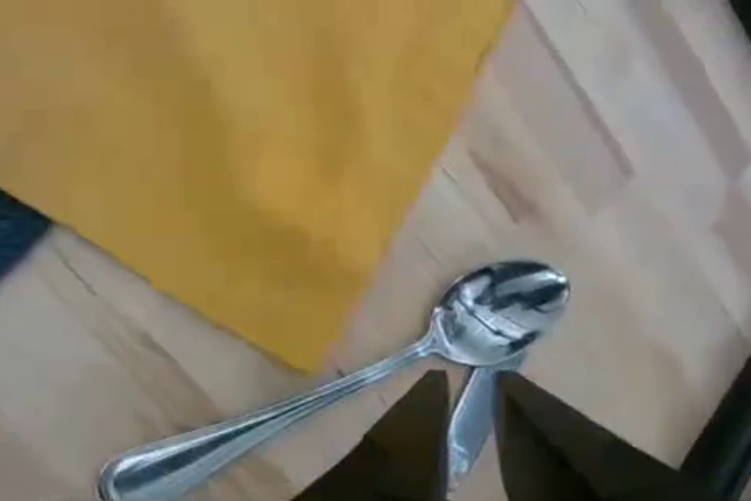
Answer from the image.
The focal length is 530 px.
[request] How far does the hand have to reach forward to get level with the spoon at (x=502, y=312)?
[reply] Approx. 100 mm.
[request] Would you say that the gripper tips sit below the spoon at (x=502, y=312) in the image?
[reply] Yes.
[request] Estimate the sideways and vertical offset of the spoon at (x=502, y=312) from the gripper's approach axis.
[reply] 23 mm to the right, 25 mm down.
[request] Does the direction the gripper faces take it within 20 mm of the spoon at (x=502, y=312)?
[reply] No.
